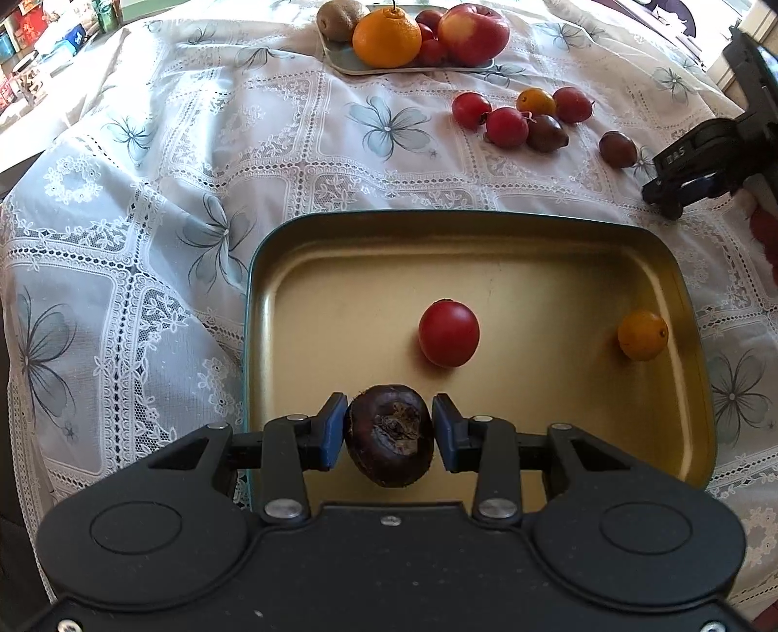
What is the depth value of the red tomato at pixel (448, 333)? Answer in inches. Roughly is fine.

8

Which of these is closer to the viewer: the gold tray at pixel (311, 272) or the kiwi at pixel (340, 19)?

gold tray

Which is at less depth: the small orange fruit at pixel (643, 335) or the apple at pixel (474, 34)?

small orange fruit

